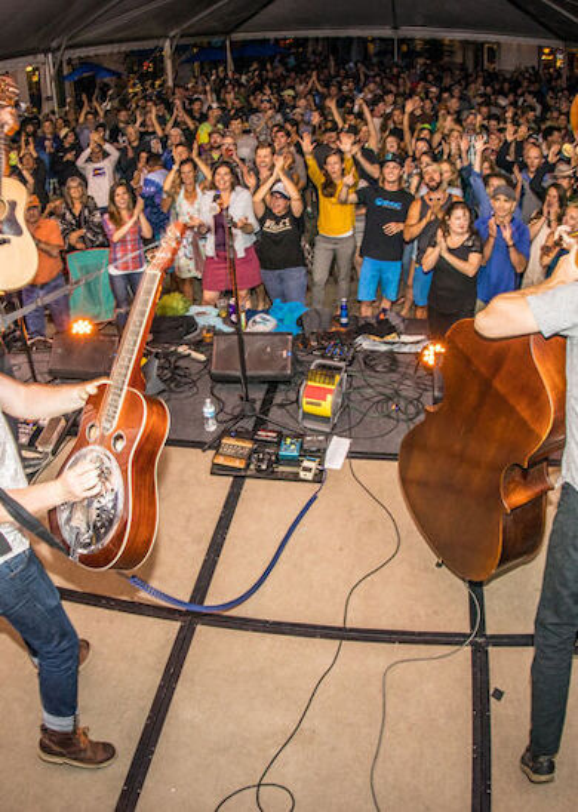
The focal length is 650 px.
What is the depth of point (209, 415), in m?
4.955
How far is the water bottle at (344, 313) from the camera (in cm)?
614.1
